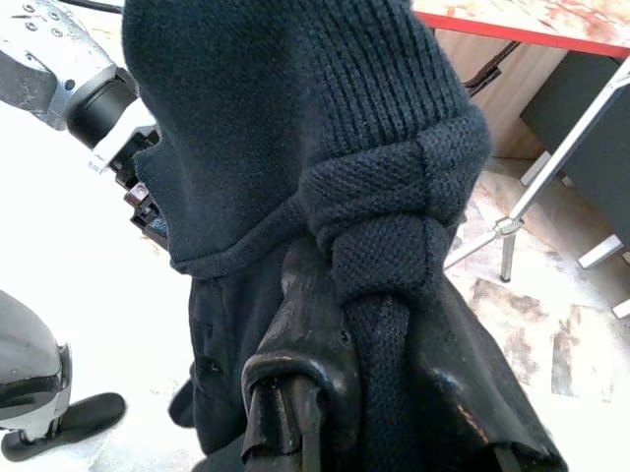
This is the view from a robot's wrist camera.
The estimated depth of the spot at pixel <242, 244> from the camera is 12 centimetres.
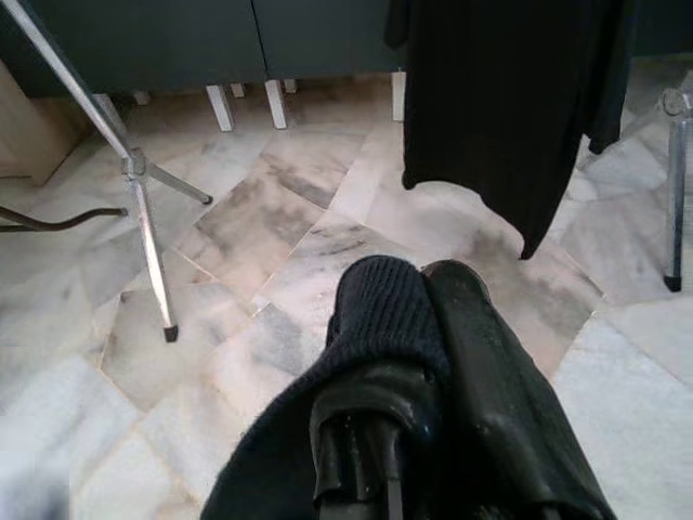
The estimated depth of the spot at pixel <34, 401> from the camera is 87 centimetres.
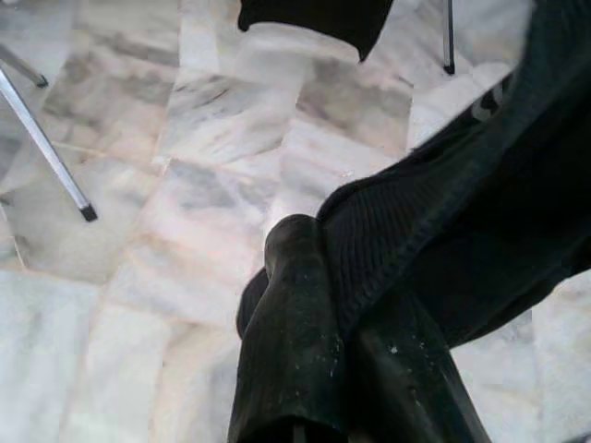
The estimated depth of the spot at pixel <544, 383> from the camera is 74 centimetres.
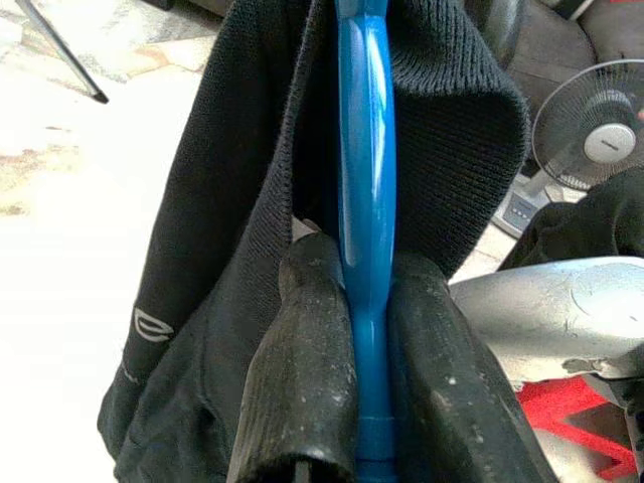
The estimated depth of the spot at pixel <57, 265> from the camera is 82 centimetres.
